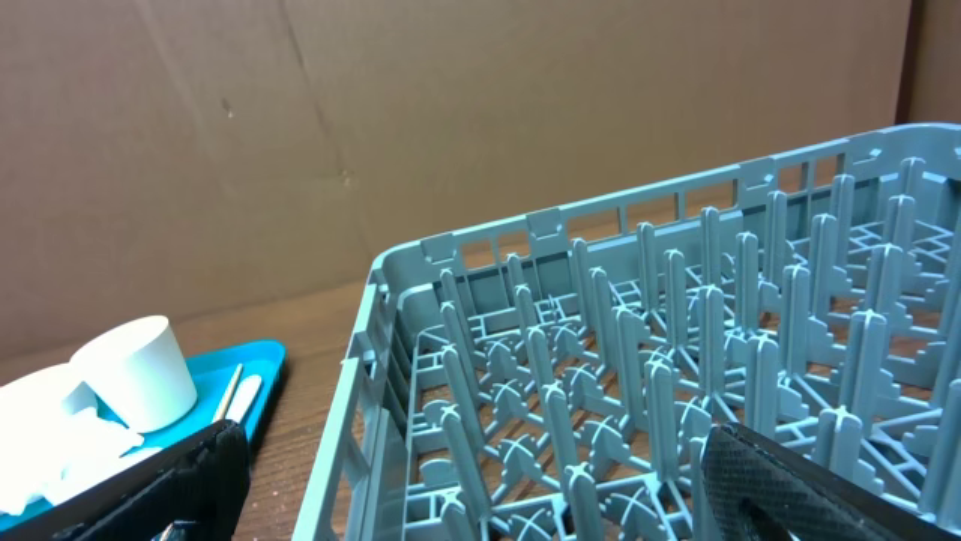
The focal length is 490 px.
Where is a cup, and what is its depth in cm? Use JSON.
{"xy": [128, 362], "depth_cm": 38.8}
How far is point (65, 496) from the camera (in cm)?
36.3
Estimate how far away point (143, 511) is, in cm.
6.6
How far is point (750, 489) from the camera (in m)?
0.080
